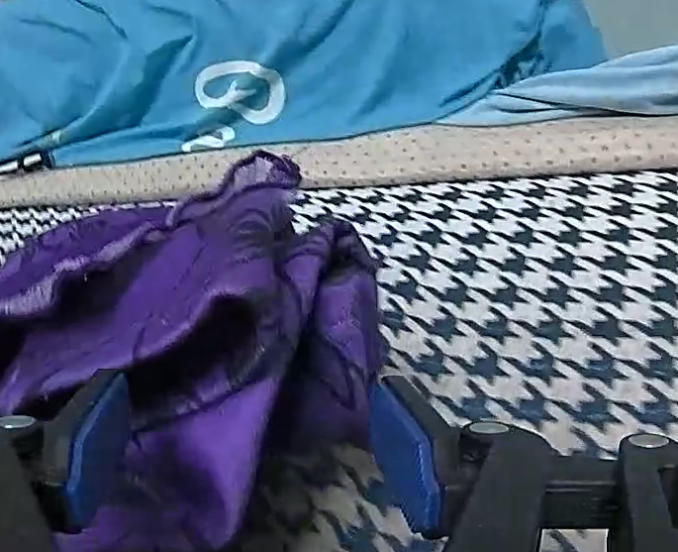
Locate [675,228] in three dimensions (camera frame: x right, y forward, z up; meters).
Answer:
(0.166, 0.336, 0.020)

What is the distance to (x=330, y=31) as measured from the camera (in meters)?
0.47

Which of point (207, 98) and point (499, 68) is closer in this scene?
point (499, 68)

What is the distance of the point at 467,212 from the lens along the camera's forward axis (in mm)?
401

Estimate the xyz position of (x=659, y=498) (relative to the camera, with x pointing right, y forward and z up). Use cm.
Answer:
(3.7, 7.7, -2.6)

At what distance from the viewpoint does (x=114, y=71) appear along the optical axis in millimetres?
544

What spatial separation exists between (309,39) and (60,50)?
22.9 centimetres

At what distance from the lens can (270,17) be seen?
48.2 centimetres

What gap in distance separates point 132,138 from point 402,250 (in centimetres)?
26.8

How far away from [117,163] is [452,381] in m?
0.36

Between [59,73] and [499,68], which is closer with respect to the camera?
[499,68]

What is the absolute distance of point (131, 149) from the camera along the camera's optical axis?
0.55m

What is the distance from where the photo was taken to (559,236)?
0.36m

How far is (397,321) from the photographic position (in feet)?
1.14

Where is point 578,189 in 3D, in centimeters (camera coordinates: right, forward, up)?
(13.2, 38.9, 4.5)

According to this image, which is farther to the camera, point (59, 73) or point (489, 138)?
point (59, 73)

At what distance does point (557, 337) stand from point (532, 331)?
13mm

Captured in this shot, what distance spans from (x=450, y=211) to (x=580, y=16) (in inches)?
5.62

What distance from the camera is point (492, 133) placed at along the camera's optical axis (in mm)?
430

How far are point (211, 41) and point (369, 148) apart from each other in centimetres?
14.6

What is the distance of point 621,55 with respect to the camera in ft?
1.33
